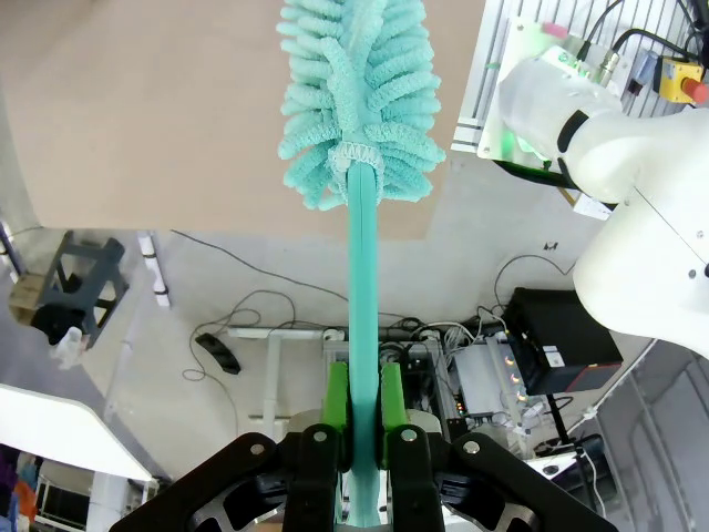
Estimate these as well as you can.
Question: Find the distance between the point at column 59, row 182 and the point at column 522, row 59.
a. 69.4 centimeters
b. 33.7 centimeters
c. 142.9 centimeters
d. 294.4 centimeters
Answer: a.

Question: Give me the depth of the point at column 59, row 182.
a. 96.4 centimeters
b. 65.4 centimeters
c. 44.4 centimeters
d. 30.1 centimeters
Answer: c.

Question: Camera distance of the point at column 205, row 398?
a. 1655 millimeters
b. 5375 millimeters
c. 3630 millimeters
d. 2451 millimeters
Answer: d.

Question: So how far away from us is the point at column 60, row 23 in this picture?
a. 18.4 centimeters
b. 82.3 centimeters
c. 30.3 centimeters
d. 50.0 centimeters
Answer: c.

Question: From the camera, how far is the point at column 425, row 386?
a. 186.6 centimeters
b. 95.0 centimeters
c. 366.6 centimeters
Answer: a.

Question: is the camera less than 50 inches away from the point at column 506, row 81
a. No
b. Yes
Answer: b.

